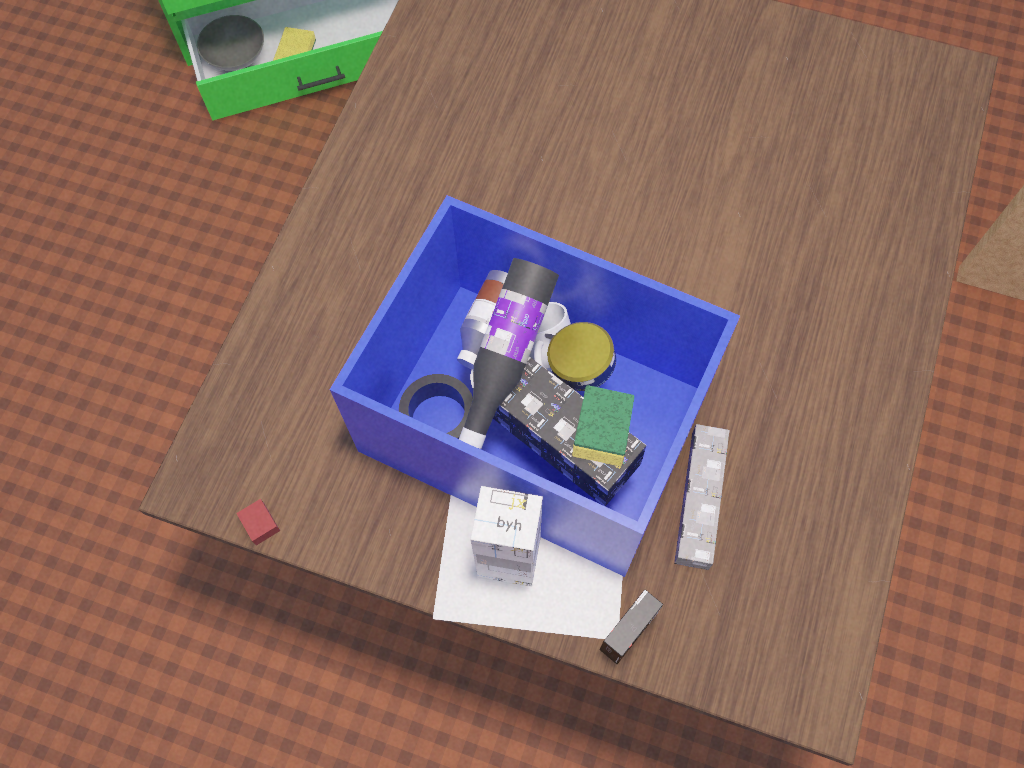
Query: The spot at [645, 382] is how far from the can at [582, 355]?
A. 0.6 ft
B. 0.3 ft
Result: A. 0.6 ft
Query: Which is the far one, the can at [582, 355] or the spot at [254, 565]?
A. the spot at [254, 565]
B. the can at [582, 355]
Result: A. the spot at [254, 565]
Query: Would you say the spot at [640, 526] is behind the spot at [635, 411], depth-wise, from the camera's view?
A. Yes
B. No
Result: B. No
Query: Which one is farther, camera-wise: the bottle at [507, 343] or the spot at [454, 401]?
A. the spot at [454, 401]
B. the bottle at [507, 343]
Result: A. the spot at [454, 401]
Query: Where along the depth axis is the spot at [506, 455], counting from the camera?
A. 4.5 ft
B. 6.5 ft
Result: A. 4.5 ft
